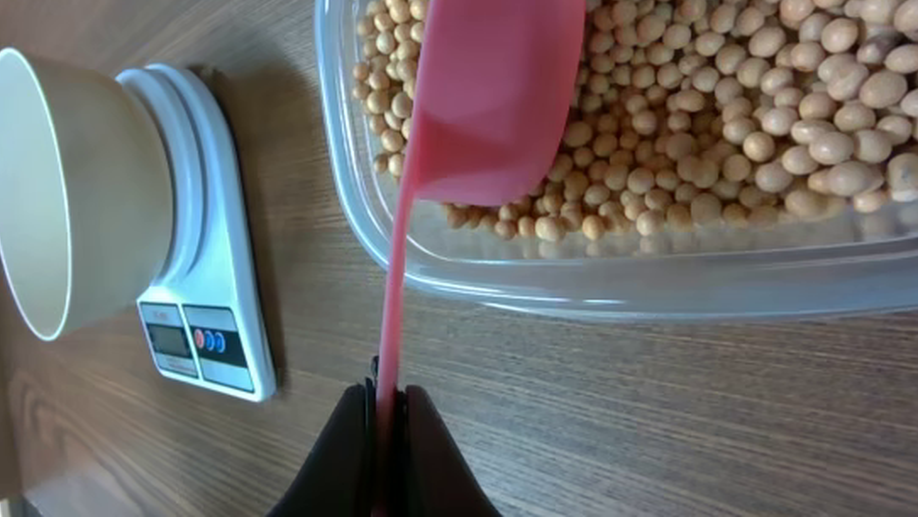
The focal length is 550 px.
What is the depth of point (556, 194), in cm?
15.2
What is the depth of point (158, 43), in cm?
39.7
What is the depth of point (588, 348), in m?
0.194
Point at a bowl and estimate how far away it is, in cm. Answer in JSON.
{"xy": [78, 175], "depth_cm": 26.1}
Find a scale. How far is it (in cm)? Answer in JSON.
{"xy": [199, 305], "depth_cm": 35.1}
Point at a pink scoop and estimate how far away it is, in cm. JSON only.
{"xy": [503, 34], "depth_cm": 11.9}
